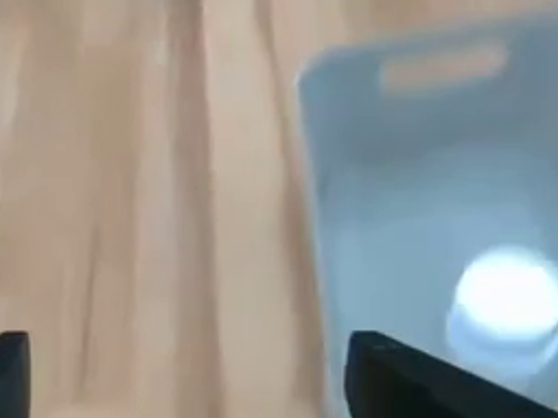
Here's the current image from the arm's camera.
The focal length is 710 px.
Q1. Measure pixel x=18, y=384 to the bottle located at x=508, y=303, straight line. I need it in inches.
A1. 8.4

Q2. Can you tell how much farther the camera is from pixel x=193, y=97 than from the bottle located at x=508, y=303 in inches?
A2. 7.6

Q3. Pixel x=443, y=252 or pixel x=49, y=12: which one is farther away from the camera?
A3. pixel x=49, y=12

Q4. How far is pixel x=18, y=384 from where the picture was taken in inches?
A4. 3.5

Q5. What's the z-distance of pixel x=202, y=226 from the camera in inches?
A5. 15.8

Q6. Figure out whether pixel x=416, y=285 or pixel x=504, y=340 is nearer the camera.
A6. pixel x=504, y=340

